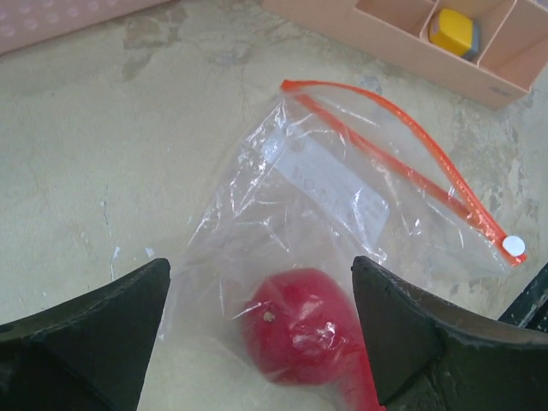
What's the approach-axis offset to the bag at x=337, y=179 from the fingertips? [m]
Roughly 0.149 metres ahead of the tips.
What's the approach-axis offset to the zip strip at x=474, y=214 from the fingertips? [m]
Roughly 0.093 metres ahead of the tips.
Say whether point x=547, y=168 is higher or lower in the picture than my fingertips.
Point x=547, y=168 is higher in the picture.
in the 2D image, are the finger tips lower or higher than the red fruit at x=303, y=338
In the 2D image, the finger tips appear higher than the red fruit at x=303, y=338.
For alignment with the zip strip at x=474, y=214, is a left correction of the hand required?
No
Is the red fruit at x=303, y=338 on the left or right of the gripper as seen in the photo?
I'd say right.
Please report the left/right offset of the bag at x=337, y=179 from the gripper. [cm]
That's 6.5 centimetres to the right.
